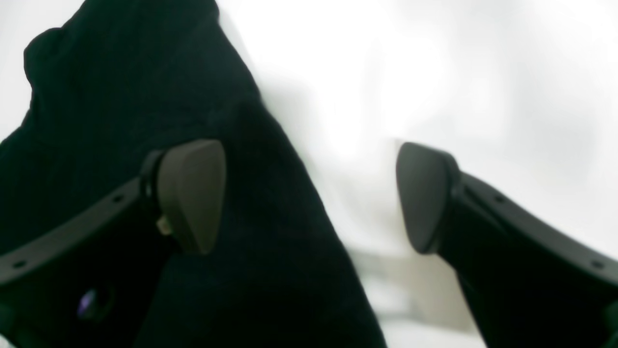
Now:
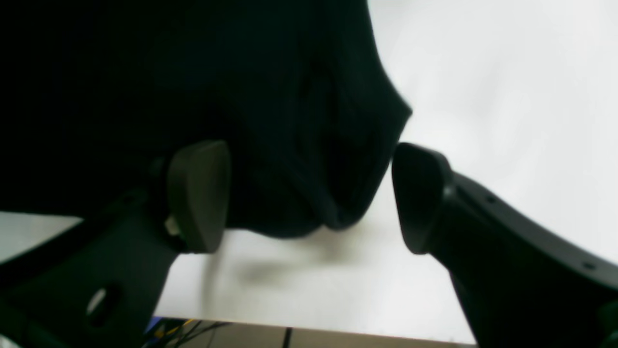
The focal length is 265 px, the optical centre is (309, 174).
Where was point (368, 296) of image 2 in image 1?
out of view
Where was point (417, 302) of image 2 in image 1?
out of view
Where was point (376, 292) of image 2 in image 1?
out of view
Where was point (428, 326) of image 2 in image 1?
out of view
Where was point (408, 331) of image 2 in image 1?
out of view
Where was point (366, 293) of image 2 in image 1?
out of view
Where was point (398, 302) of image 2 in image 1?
out of view
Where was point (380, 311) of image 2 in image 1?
out of view
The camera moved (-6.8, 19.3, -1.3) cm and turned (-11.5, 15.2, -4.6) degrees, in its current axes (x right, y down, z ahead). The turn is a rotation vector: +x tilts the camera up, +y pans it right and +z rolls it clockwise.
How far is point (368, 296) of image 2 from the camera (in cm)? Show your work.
Same point in image 1: out of view, so can't triangulate
Depth by eye ≈ 18.4 cm
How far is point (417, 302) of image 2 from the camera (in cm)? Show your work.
Same point in image 1: out of view, so can't triangulate
Depth by eye ≈ 18.2 cm
